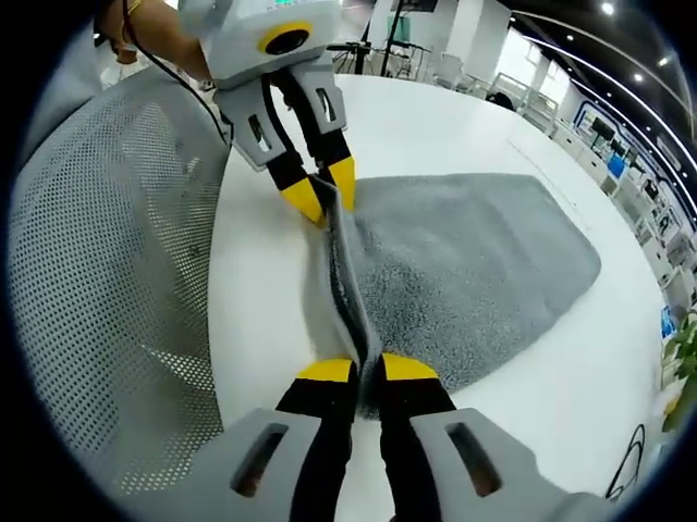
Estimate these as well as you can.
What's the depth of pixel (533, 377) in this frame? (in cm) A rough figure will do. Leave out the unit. 12
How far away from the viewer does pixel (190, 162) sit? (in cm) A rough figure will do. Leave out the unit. 17
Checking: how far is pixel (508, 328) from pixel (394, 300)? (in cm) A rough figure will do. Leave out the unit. 9
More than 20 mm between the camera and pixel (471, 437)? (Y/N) Y
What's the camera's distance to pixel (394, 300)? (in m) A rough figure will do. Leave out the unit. 0.14
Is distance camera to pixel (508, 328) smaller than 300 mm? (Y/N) Y
